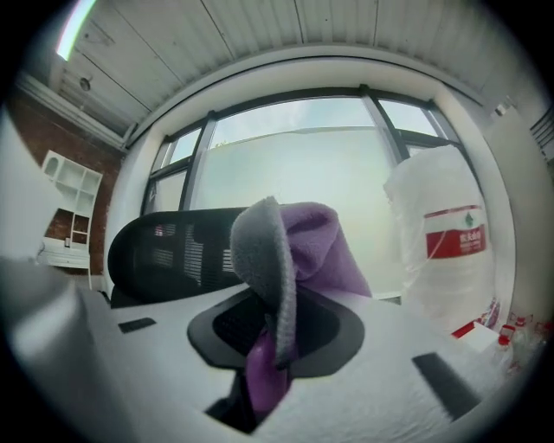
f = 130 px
So is point (235, 107) further from the camera than 70 cm, would you say?
Answer:
yes
So is point (222, 185) further from the camera than 260 cm, would you say?
Answer:
no
So is point (322, 131) further from the camera than 70 cm, would you say?
Answer:
yes
So is point (378, 288) further from the camera than 100 cm, would you say?
Answer:
no
